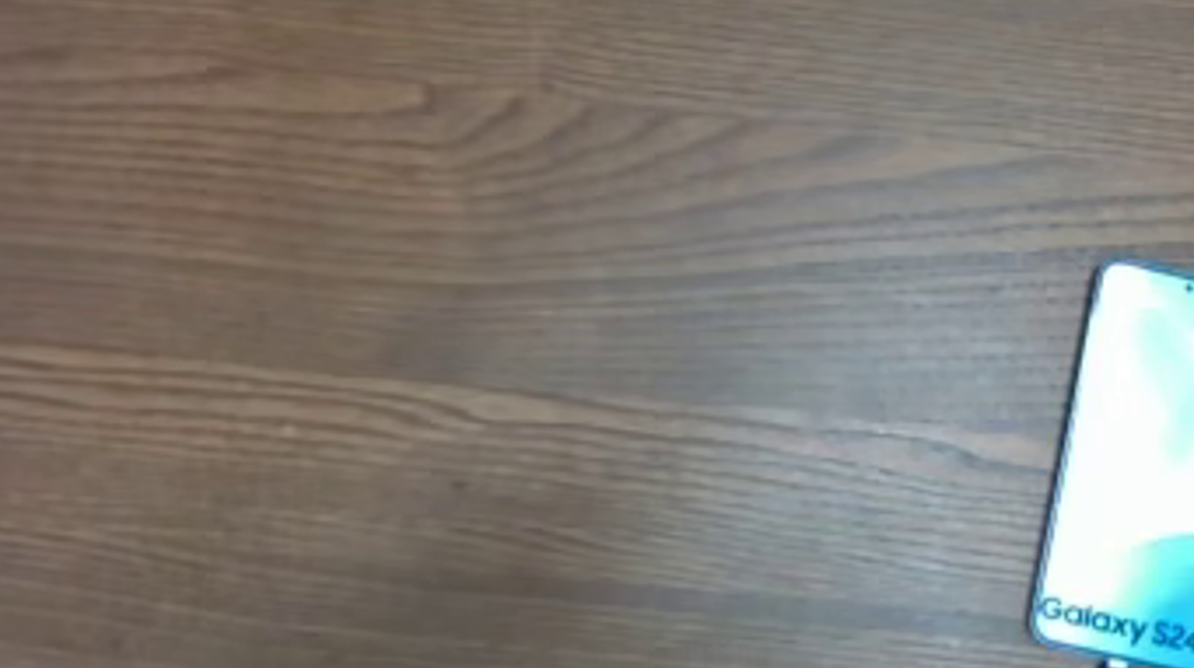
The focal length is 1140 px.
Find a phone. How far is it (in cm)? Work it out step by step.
Location: (1167, 393)
Endpoints: (1120, 658), (1192, 276)
Size in pixels = √((1192 - 1120)² + (658 - 276)²) = 389 px
Real size ≈ 15.6 cm
Depth = focal length × real size / size in pixels = 1140 × 15.6 / 389 = 45.7 cm
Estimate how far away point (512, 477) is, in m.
0.445
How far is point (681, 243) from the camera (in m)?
0.463
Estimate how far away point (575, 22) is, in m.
0.474
